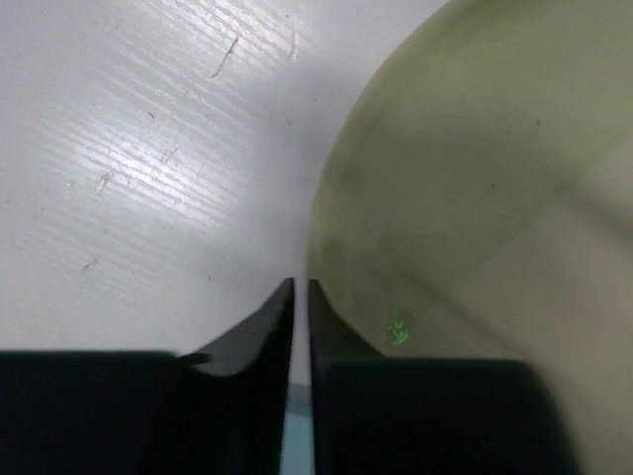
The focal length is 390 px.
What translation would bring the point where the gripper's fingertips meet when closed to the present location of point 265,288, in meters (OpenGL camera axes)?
(-0.016, -0.004, -0.024)

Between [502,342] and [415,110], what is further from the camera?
[502,342]

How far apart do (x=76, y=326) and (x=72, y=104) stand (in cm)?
9.6

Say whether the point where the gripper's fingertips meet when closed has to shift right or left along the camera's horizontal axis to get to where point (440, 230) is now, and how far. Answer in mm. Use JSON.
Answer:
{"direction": "right", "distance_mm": 61}

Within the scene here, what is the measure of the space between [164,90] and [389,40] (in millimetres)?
85

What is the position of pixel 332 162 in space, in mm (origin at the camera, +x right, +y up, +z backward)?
(7, 31, -156)

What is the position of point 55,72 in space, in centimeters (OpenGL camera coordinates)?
(-9.4, 6.0, -13.8)

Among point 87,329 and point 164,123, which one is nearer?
point 164,123

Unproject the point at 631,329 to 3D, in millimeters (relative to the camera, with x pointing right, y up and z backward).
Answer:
(158, -44, -191)

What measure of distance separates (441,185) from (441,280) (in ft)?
0.15

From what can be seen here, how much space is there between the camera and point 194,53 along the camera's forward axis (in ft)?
0.46

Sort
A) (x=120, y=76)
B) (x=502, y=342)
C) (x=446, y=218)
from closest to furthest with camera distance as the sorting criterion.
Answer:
1. (x=120, y=76)
2. (x=446, y=218)
3. (x=502, y=342)

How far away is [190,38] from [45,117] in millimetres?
62

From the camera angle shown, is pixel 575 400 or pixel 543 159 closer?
pixel 543 159

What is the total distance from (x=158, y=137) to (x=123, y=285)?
2.64 inches

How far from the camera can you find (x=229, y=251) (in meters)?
0.17

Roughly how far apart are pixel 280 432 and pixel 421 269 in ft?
0.39

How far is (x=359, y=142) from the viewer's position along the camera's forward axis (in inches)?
6.05

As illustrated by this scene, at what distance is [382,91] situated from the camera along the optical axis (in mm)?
147

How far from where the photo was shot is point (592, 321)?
0.621 feet

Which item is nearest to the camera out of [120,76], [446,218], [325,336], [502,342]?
[325,336]

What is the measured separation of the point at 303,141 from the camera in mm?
152

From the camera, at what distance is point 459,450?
0.03 meters

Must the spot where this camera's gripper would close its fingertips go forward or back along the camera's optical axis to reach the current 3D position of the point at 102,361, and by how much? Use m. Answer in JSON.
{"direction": "back", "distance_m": 0.115}

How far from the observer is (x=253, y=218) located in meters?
0.16

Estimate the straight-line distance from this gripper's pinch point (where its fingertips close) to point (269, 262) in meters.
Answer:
0.03

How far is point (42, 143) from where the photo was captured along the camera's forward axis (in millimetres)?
146
